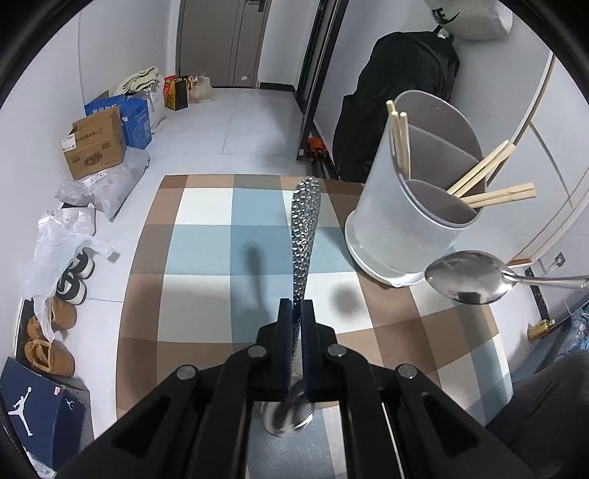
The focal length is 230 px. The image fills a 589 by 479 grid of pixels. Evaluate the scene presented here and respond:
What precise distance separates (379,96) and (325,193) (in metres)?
0.29

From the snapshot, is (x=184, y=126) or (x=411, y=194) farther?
(x=184, y=126)

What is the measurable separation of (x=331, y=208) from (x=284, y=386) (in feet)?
0.79

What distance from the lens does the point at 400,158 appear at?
0.437 ft

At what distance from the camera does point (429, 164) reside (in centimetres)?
17.2

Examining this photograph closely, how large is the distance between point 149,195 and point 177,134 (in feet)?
1.86

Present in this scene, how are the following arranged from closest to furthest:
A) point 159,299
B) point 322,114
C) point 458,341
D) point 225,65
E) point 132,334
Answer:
point 132,334 < point 159,299 < point 458,341 < point 322,114 < point 225,65

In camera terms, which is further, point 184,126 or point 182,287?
point 184,126

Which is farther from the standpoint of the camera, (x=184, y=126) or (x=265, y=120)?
(x=265, y=120)

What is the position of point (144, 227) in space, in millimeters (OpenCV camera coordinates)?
(-161, -25, 206)

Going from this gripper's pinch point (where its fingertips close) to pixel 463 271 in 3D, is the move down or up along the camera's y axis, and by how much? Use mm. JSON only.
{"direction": "up", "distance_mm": 24}

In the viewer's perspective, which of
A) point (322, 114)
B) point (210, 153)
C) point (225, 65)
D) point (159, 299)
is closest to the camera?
point (159, 299)

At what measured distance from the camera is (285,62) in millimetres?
1639

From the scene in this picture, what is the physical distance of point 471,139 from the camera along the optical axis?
0.506ft

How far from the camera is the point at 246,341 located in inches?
6.55

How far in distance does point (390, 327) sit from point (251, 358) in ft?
0.55

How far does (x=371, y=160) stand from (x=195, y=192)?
378 millimetres

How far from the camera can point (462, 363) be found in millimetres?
178

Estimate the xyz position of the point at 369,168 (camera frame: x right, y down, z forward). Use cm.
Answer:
(17.0, -18.7, 46.6)

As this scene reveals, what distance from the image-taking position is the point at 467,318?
21.4cm

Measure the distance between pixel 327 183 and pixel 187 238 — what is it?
202 millimetres

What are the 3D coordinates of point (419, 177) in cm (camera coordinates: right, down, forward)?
(12.0, -7.0, 18.4)

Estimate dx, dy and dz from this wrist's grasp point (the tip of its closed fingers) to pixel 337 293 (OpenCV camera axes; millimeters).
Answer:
(42, 5, 79)

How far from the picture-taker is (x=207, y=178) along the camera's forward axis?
0.887 ft

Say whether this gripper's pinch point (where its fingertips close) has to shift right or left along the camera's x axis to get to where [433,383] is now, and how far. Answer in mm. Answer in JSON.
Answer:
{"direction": "right", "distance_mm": 46}

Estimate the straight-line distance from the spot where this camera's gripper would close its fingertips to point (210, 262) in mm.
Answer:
108

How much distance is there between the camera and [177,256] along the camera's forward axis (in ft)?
0.64
